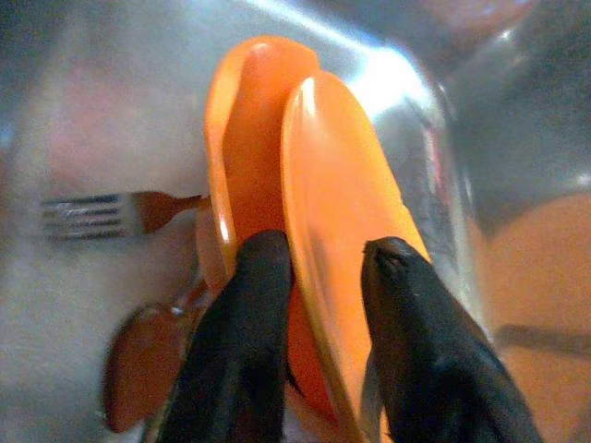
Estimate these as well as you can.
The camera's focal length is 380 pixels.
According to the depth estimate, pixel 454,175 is 326 millimeters from the camera.
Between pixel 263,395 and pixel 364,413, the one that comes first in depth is pixel 263,395.
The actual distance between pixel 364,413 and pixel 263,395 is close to 35 millimeters.
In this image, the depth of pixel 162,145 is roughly 209 millimeters.
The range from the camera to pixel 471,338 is 63 millimeters.
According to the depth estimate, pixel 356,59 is 311 millimeters from the camera.
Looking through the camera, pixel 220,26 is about 255 millimeters away.
